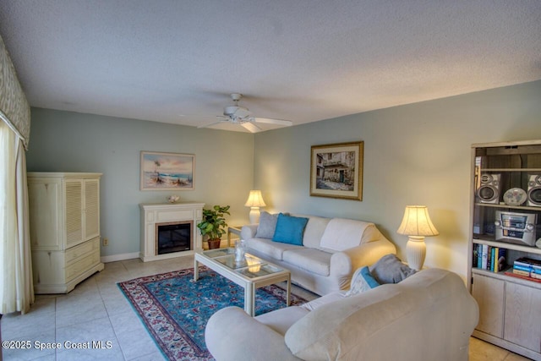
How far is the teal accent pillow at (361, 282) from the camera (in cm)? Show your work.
Endpoints: (346, 294), (378, 282)
True span ≈ 25.3 cm
Span in pixels = sqrt((378 - 346)^2 + (294 - 282)^2) = 34 px
Focal length ≈ 290 px
Distance from the camera = focal length * true span / span in pixels = 290 * 25.3 / 34 = 215.8 cm
